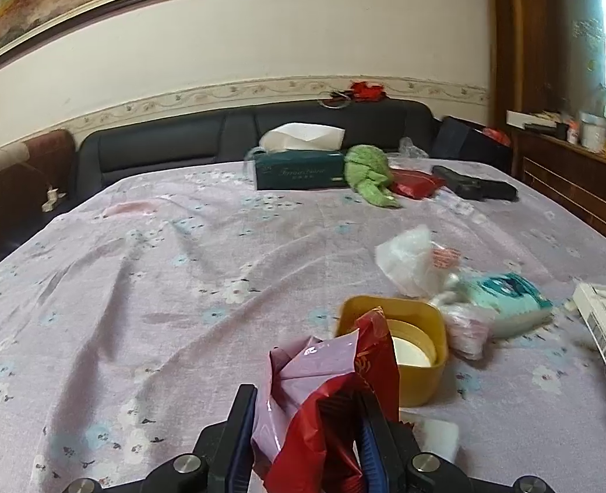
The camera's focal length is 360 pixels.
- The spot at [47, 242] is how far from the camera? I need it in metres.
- 0.437 metres.
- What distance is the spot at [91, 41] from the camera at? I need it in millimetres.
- 1549 millimetres.
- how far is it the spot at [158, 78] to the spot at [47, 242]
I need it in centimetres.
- 158.9 centimetres.
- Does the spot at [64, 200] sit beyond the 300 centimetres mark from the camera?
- No.
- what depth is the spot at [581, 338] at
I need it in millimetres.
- 214 millimetres.
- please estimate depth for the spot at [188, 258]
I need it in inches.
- 13.8 inches.
